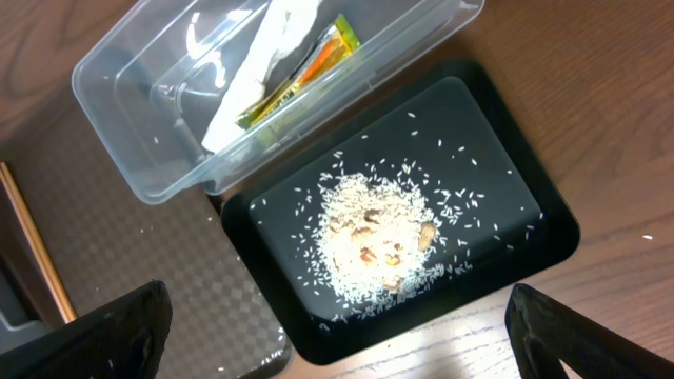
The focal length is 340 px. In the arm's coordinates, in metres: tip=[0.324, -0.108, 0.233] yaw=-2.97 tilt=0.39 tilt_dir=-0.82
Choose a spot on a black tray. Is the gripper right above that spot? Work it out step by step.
Black tray: pixel (453, 101)
Spot straight below the gripper: (390, 200)
Offset right in the image ≈ 0.054 m
Offset up in the image ≈ 0.091 m
Image right, in the arm's axes = (cos(yaw), sin(yaw)) = (cos(-2.97), sin(-2.97)) = (-0.985, -0.171)
Image up, in the arm's axes = (-sin(yaw), cos(yaw)) = (0.171, -0.985)
Move = offset right · image right + offset up · image up = 0.054 · (-0.985, -0.171) + 0.091 · (0.171, -0.985) = (-0.038, -0.099) m
Target = tip + move = (0.324, -0.108) + (-0.038, -0.099) = (0.286, -0.207) m
Distance to move = √((-0.038)² + (-0.099)²) = 0.106 m
Lined up (within 0.02 m)? 0.106 ≥ 0.02, so no
